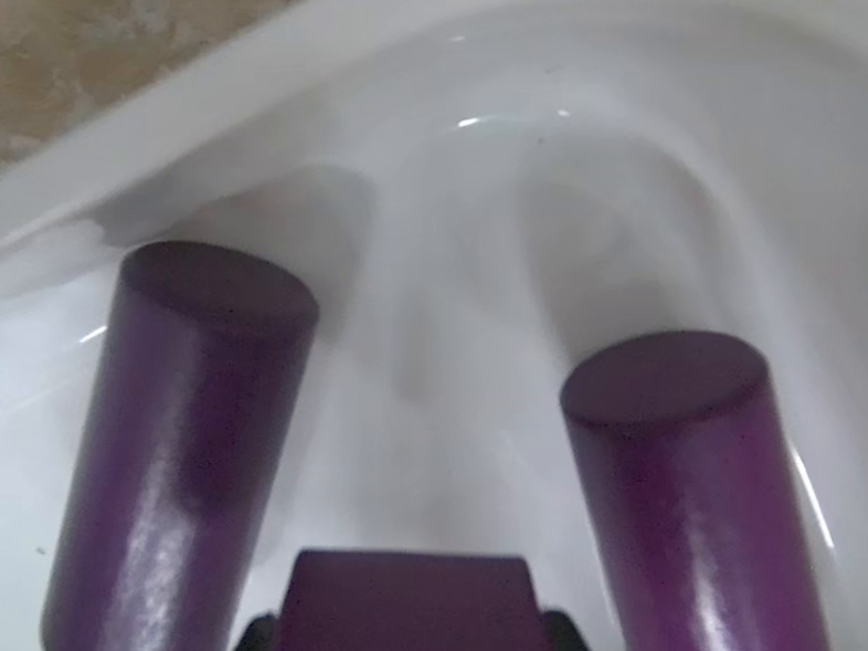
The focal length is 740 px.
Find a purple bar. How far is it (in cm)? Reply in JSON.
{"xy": [670, 407], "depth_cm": 9.8}
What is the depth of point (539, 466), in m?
0.129
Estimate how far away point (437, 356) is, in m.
0.127
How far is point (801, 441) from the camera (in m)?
0.126
